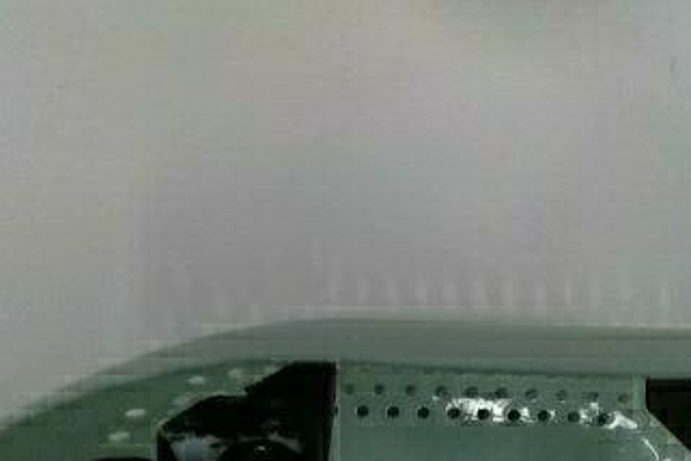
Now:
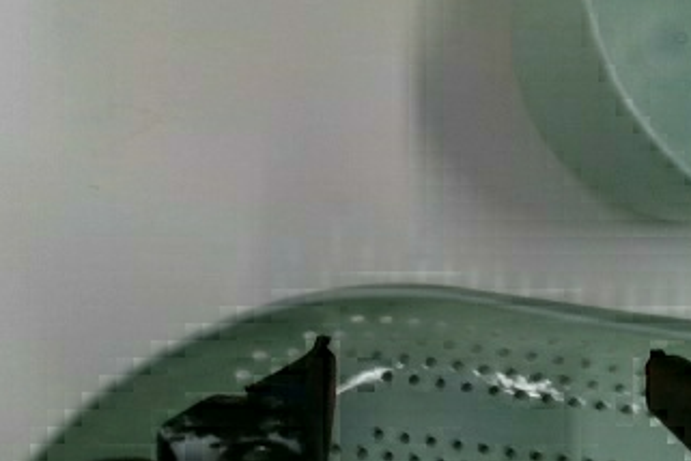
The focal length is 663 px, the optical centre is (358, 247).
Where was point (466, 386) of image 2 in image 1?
moved
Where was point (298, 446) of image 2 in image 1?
on the gripper
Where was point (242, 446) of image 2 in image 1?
on the gripper
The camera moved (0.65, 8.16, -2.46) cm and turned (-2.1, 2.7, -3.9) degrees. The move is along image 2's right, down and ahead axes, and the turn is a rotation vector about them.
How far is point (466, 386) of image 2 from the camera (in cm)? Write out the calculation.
Match in image 1: it moved, so can't triangulate
Depth: about 20.3 cm
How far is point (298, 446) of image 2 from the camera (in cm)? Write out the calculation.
Match in image 1: it moves with the camera, so can't triangulate
Depth: about 10.9 cm
